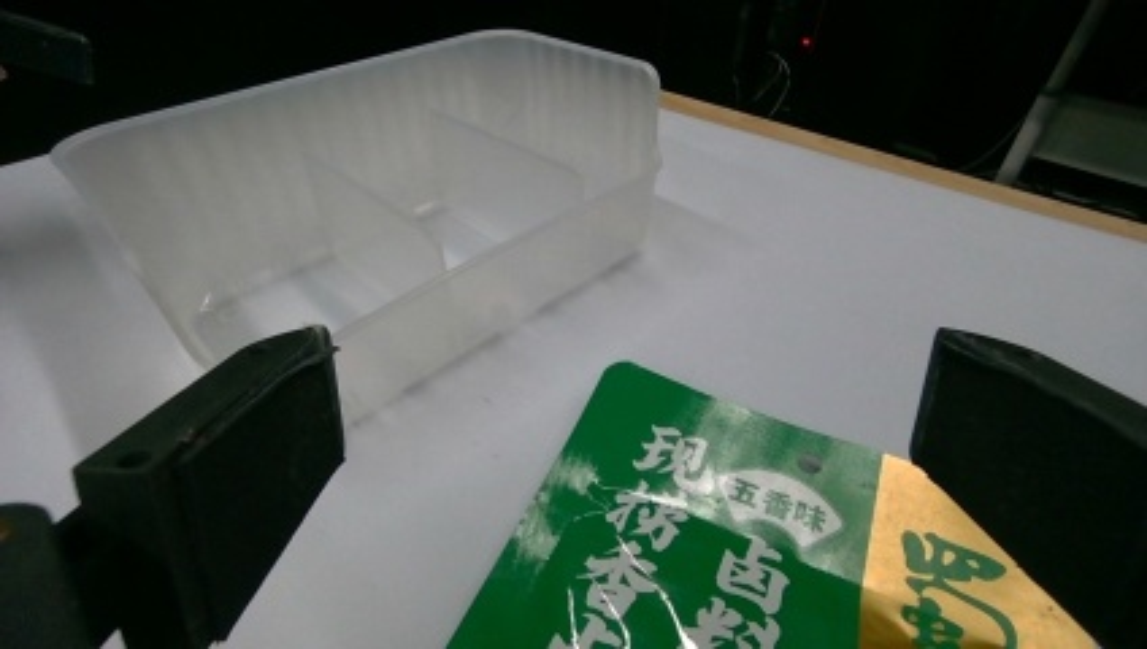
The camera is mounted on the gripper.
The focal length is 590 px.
| the packet z-depth | 19 cm. |
| the container length | 25 cm. |
